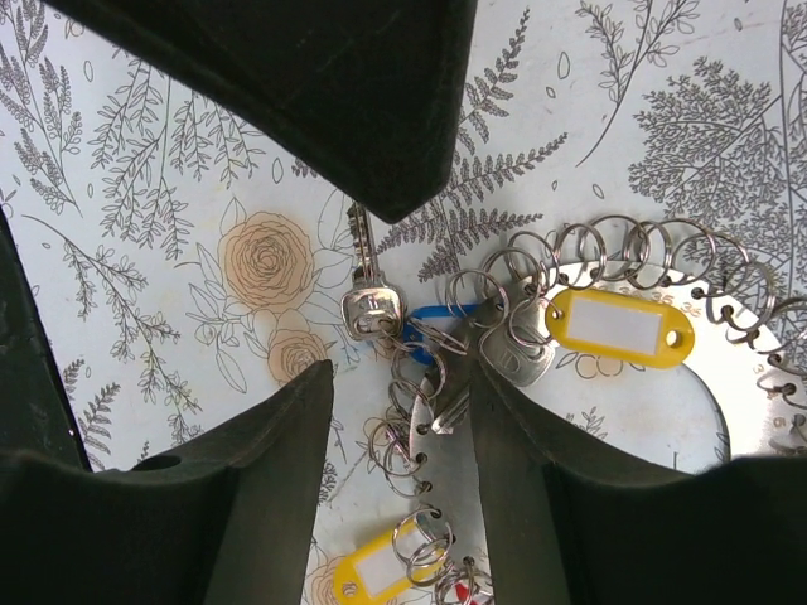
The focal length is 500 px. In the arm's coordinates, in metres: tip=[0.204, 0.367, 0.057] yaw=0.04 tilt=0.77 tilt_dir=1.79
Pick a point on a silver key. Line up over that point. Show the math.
Silver key: pixel (373, 308)
Where the gripper would land: (419, 346)
Error right in the image ≈ -0.017 m
Error up in the image ≈ 0.015 m
Image right, in the arm's axes = (cos(yaw), sin(yaw)) = (cos(0.04), sin(0.04)) = (0.999, 0.040)
Image up, in the arm's axes = (-sin(yaw), cos(yaw)) = (-0.040, 0.999)
Move = error right × image right + error up × image up = -0.017 × (0.999, 0.040) + 0.015 × (-0.040, 0.999) = (-0.018, 0.014) m
Target = tip + move = (0.204, 0.367) + (-0.018, 0.014) = (0.186, 0.381) m
Length of the move = √((-0.018)² + 0.014²) = 0.023 m
Lined up before the move (within 0.02 m)? 0.023 ≥ 0.02, so no
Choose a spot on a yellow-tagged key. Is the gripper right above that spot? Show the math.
Yellow-tagged key: pixel (598, 322)
Where the gripper would land: (419, 346)
Error right in the image ≈ 0.063 m
Error up in the image ≈ 0.013 m
Image right, in the arm's axes = (cos(yaw), sin(yaw)) = (cos(0.04), sin(0.04)) = (0.999, 0.040)
Image up, in the arm's axes = (-sin(yaw), cos(yaw)) = (-0.040, 0.999)
Move = error right × image right + error up × image up = 0.063 × (0.999, 0.040) + 0.013 × (-0.040, 0.999) = (0.062, 0.016) m
Target = tip + move = (0.204, 0.367) + (0.062, 0.016) = (0.266, 0.383) m
Length of the move = √(0.062² + 0.016²) = 0.064 m
Lined up (within 0.02 m)? 0.064 ≥ 0.02, so no
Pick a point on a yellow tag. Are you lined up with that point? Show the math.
Yellow tag: pixel (371, 576)
Where the gripper would land: (419, 346)
Error right in the image ≈ -0.018 m
Error up in the image ≈ -0.089 m
Image right, in the arm's axes = (cos(yaw), sin(yaw)) = (cos(0.04), sin(0.04)) = (0.999, 0.040)
Image up, in the arm's axes = (-sin(yaw), cos(yaw)) = (-0.040, 0.999)
Move = error right × image right + error up × image up = -0.018 × (0.999, 0.040) + (-0.089) × (-0.040, 0.999) = (-0.014, -0.090) m
Target = tip + move = (0.204, 0.367) + (-0.014, -0.090) = (0.190, 0.277) m
Length of the move = √((-0.014)² + (-0.090)²) = 0.091 m
Lined up (within 0.02 m)? 0.091 ≥ 0.02, so no
